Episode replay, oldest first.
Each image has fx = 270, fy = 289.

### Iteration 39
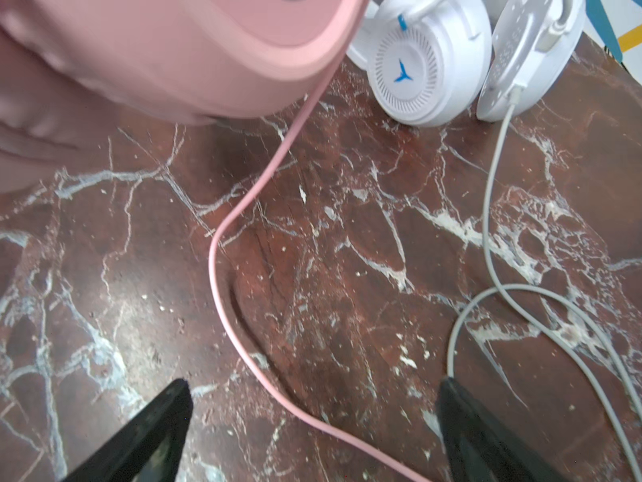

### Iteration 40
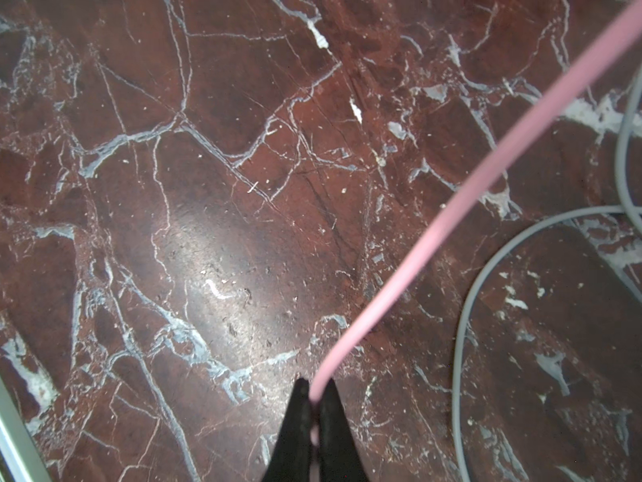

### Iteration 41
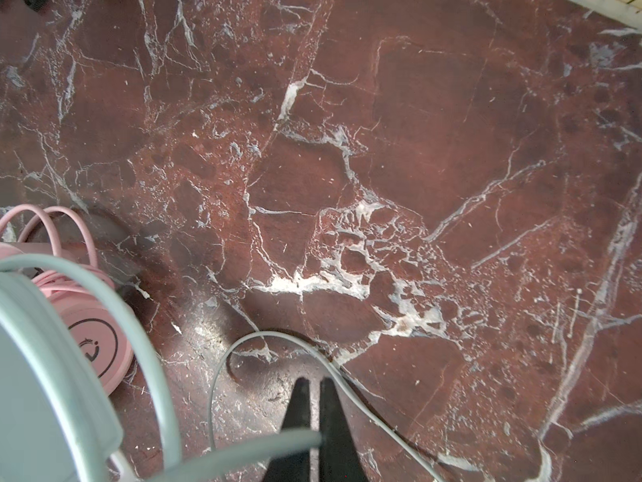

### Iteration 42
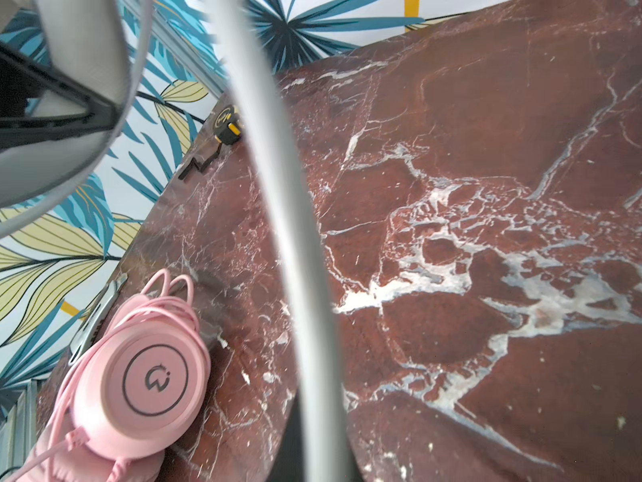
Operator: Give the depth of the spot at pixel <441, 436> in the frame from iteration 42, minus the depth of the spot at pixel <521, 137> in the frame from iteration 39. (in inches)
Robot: -4.5
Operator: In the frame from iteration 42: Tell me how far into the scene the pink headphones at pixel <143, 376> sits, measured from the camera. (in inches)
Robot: 8.7
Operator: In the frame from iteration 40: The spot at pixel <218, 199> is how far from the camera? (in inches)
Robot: 6.9
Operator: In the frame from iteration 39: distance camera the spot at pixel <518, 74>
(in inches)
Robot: 7.9
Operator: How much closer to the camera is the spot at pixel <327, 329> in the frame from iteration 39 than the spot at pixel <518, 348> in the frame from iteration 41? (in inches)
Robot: 1.3
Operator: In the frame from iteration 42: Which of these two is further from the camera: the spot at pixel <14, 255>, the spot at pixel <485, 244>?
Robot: spot at pixel <14, 255>
